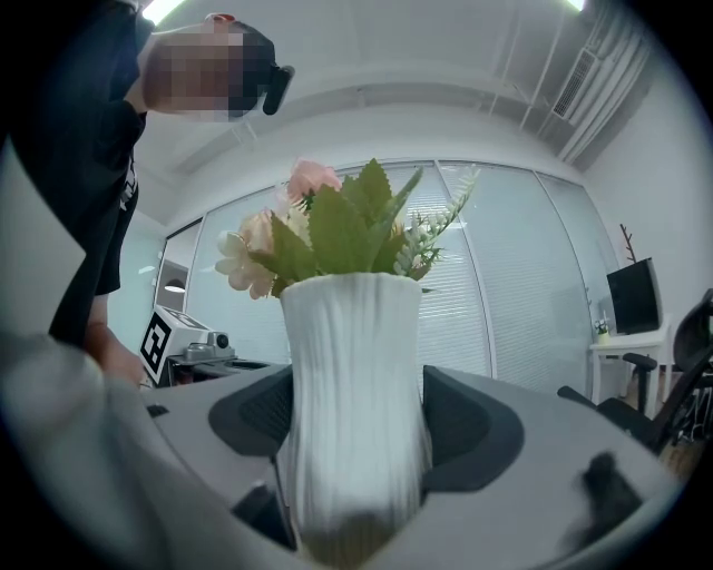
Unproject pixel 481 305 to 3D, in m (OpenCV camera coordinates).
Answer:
(0.714, 0.127, 0.835)

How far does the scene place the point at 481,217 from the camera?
970mm

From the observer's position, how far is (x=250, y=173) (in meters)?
1.391

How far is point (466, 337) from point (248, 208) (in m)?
1.860

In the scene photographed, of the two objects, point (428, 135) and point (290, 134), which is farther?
point (290, 134)

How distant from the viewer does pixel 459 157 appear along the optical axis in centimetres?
111.1

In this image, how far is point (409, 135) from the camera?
4.184 ft

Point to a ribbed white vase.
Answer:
(354, 402)

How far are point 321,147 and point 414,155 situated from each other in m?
0.879

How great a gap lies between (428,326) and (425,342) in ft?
0.283

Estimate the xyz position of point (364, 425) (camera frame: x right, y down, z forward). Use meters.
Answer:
(0.003, 0.051, 0.050)

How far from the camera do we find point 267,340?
0.933 metres

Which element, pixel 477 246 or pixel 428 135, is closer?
pixel 477 246

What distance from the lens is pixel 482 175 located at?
41.86 inches

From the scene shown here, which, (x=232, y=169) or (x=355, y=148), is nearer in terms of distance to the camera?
(x=355, y=148)

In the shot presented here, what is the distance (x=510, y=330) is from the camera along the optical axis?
769 mm

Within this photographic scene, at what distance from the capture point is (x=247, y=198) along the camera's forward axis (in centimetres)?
128.0

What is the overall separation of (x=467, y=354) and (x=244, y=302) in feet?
4.652
